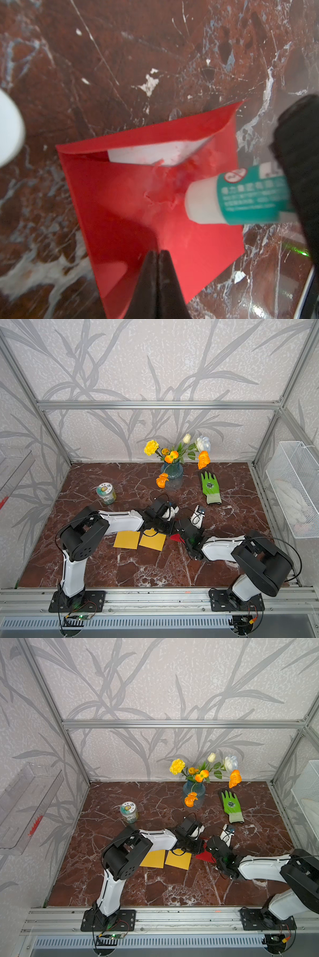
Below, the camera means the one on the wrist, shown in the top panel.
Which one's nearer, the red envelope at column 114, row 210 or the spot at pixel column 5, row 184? The spot at pixel column 5, row 184.
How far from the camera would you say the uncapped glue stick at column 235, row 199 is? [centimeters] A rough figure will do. 7 cm.
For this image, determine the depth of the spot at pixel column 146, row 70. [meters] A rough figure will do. 0.09 m.
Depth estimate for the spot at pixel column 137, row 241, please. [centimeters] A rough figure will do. 9 cm.
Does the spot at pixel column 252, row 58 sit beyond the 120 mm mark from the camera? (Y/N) Y.
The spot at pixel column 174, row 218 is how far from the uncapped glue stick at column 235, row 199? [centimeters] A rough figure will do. 4 cm.
